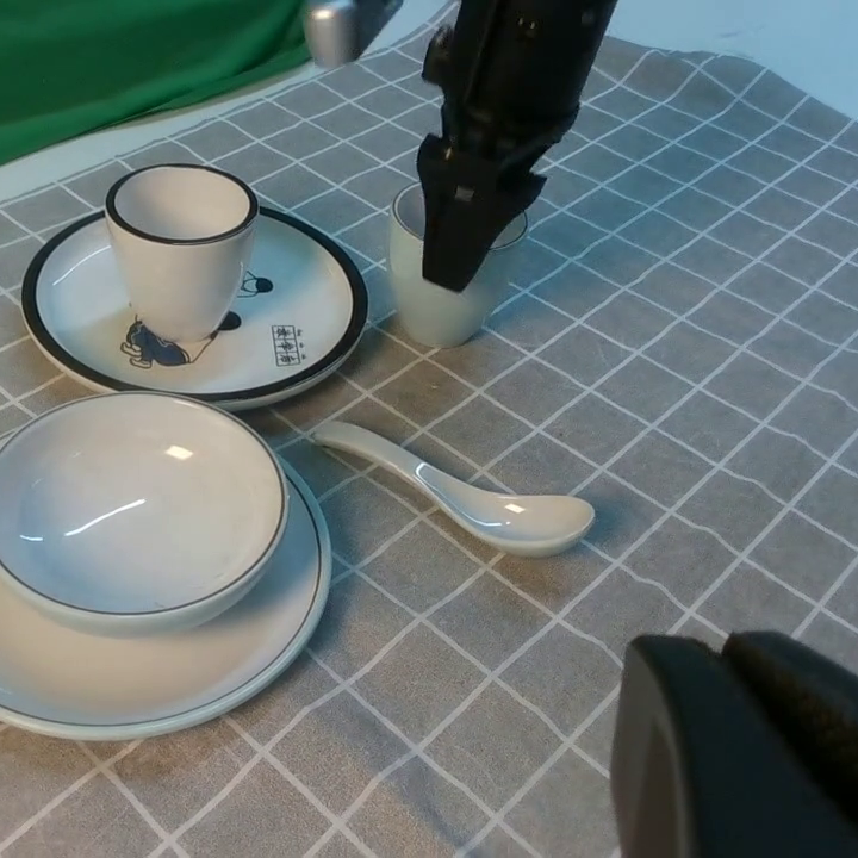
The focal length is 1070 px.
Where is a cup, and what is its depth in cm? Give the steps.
Pixel: (182, 210)
Opposite edges: (181, 165), (181, 342)
Span in the image = 342 − 165 = 177 px
Real span ≈ 9.4 cm
Distance = focal length × real span / span in the image = 1070 × 9.4 / 177 = 56.8 cm
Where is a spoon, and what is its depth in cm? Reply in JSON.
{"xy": [532, 526], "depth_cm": 49.9}
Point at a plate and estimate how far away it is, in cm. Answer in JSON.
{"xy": [283, 343], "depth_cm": 59.4}
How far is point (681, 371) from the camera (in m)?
0.611
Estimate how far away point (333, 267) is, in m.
0.626
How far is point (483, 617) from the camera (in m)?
0.472
